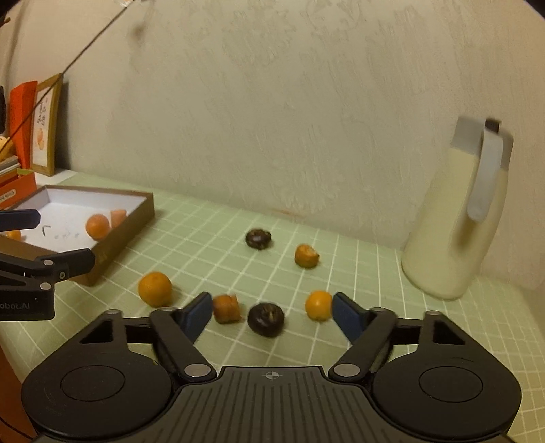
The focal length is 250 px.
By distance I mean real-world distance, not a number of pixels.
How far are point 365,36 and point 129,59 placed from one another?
0.530 meters

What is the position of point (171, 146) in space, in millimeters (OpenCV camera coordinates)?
(-228, -196, 516)

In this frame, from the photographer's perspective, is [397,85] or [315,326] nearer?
[315,326]

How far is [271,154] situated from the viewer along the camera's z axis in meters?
0.463

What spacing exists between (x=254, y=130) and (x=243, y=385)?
46.1cm

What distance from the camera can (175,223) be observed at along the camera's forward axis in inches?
16.87

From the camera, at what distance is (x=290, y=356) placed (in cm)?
23.5

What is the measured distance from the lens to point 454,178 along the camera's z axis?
27.3cm

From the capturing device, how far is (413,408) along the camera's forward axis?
39 millimetres

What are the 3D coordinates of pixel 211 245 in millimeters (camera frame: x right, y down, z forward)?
(-96, 17, 386)

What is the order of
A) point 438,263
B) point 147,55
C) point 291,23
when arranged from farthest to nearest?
point 147,55 → point 291,23 → point 438,263

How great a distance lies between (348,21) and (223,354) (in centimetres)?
51.7

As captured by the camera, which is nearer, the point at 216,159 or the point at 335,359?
the point at 335,359

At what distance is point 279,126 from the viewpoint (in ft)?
1.424

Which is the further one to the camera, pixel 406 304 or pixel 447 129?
pixel 447 129

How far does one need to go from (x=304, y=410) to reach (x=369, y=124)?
436 mm

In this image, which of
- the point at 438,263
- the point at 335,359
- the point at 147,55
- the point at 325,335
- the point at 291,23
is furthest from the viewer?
the point at 147,55

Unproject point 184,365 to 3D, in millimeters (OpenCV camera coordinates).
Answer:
(-24, 35, 59)

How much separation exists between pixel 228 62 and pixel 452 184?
0.435 metres

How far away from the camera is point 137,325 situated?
78 mm

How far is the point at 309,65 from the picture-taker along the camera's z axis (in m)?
0.367

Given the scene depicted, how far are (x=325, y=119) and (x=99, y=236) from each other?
16.67 inches

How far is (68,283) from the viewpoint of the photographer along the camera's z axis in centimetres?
25.7
